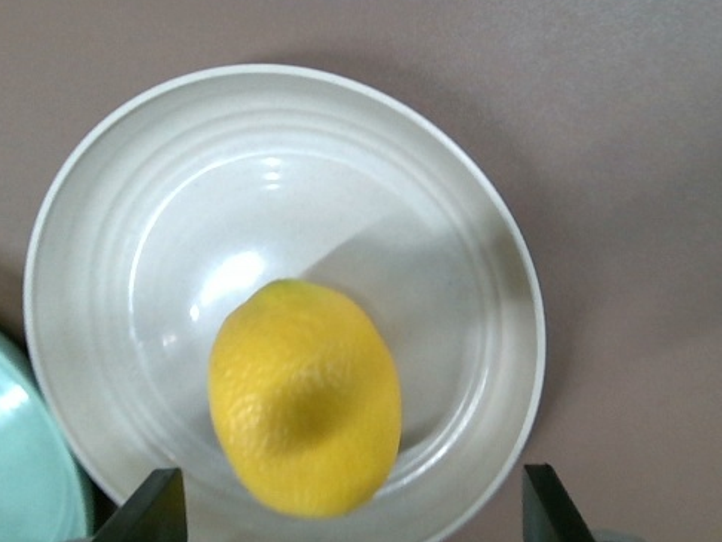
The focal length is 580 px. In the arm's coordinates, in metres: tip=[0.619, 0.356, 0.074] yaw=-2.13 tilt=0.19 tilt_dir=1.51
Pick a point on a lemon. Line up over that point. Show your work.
Lemon: at (305, 400)
Where the gripper would land: (364, 450)
Offset right in the image ≈ -0.016 m
Offset up in the image ≈ 0.018 m
Image right, in the arm's axes = (cos(yaw), sin(yaw)) = (cos(-2.13), sin(-2.13)) = (-0.531, -0.848)
Image up, in the arm's axes = (-sin(yaw), cos(yaw)) = (0.848, -0.531)
Move = offset right * image right + offset up * image up = -0.016 * (-0.531, -0.848) + 0.018 * (0.848, -0.531) = (0.024, 0.004) m
New position = tip + move = (0.619, 0.356) + (0.024, 0.004) = (0.643, 0.360) m
Length of the move = sqrt(0.024^2 + 0.004^2) = 0.024 m
Lined up before moving (within 0.02 m)? 0.024 >= 0.02, so no
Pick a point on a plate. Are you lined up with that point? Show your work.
Plate: at (238, 177)
Where the gripper would land: (364, 450)
Offset right in the image ≈ -0.056 m
Offset up in the image ≈ 0.080 m
Image right, in the arm's axes = (cos(yaw), sin(yaw)) = (cos(-2.13), sin(-2.13)) = (-0.531, -0.848)
Image up, in the arm's axes = (-sin(yaw), cos(yaw)) = (0.848, -0.531)
Move = offset right * image right + offset up * image up = -0.056 * (-0.531, -0.848) + 0.080 * (0.848, -0.531) = (0.098, 0.005) m
New position = tip + move = (0.619, 0.356) + (0.098, 0.005) = (0.717, 0.361) m
Length of the move = sqrt(0.098^2 + 0.005^2) = 0.098 m
Lined up (within 0.02 m)? 0.098 >= 0.02, so no
